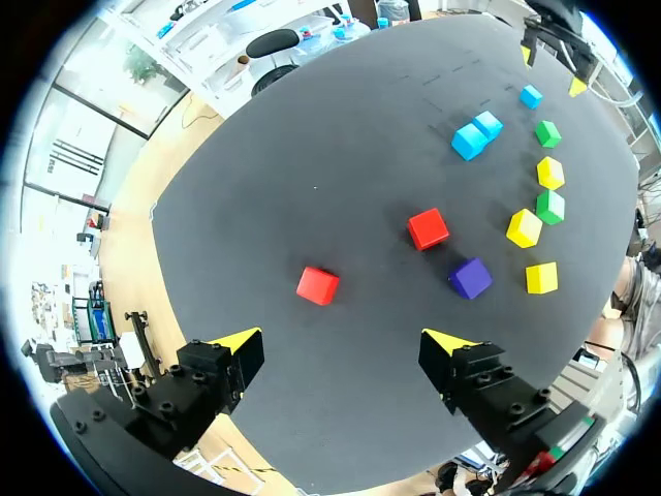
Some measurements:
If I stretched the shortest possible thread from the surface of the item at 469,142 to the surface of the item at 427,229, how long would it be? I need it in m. Approximately 0.089 meters.
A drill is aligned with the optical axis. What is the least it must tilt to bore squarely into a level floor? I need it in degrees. Approximately 18°.
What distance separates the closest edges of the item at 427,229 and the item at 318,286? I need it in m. Approximately 0.083 meters.
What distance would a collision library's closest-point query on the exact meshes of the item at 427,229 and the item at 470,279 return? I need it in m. Approximately 0.029 meters.
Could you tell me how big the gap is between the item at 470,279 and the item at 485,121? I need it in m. Approximately 0.151 meters.
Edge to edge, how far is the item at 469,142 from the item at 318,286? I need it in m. Approximately 0.203 meters.
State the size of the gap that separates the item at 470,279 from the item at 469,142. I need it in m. Approximately 0.121 meters.
